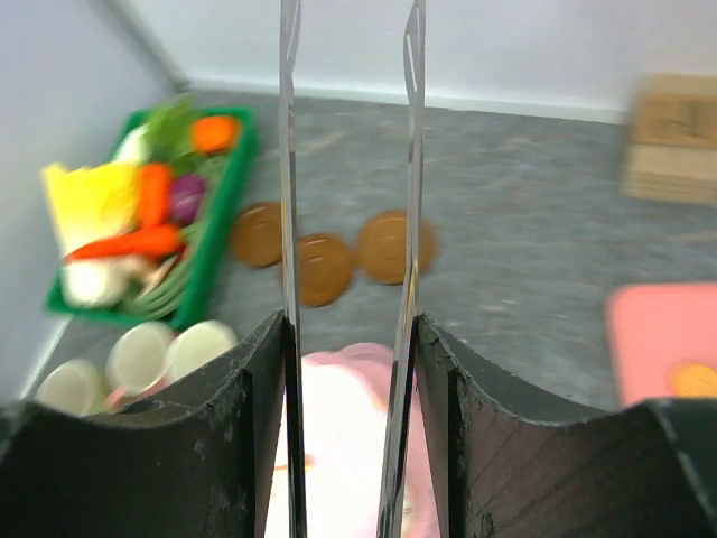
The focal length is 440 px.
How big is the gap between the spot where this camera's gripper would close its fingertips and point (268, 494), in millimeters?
59

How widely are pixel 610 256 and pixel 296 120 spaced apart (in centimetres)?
52.3

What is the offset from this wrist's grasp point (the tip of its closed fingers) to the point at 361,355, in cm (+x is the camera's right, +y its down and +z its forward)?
(0.8, 8.8, 39.4)

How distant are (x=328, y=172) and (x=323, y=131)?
0.272 ft

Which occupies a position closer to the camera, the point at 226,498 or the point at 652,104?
the point at 226,498

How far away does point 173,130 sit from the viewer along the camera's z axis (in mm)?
673

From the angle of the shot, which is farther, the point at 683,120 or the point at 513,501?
the point at 683,120

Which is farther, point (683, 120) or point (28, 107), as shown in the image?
point (28, 107)

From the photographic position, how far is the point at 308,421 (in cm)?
33.3

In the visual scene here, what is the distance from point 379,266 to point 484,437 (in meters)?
0.527

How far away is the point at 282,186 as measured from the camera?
2.242 ft

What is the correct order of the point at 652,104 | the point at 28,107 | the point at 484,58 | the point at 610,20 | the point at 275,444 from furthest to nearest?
the point at 28,107, the point at 484,58, the point at 652,104, the point at 610,20, the point at 275,444

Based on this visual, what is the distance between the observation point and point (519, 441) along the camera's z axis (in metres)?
0.056

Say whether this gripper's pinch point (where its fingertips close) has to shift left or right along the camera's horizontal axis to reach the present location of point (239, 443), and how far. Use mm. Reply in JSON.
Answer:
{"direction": "left", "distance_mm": 20}

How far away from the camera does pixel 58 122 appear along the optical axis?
2.290 feet

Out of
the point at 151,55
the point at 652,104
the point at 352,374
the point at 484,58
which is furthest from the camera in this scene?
the point at 151,55

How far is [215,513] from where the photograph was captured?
0.242 ft

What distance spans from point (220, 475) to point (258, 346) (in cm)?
4.1

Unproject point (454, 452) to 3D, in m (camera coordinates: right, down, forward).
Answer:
(0.020, 0.038, 0.091)

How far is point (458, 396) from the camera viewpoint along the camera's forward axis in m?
0.088

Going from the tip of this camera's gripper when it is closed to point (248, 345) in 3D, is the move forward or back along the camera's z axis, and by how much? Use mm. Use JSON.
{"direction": "back", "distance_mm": 37}

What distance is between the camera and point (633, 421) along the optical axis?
0.128 ft

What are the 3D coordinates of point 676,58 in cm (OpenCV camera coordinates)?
(38.3, -25.4, 52.1)

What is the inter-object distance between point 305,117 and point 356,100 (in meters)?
0.092

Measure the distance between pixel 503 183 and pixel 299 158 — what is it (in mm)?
321

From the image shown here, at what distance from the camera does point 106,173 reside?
61.1cm

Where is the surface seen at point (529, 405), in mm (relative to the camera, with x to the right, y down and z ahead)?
(29, 22, 73)
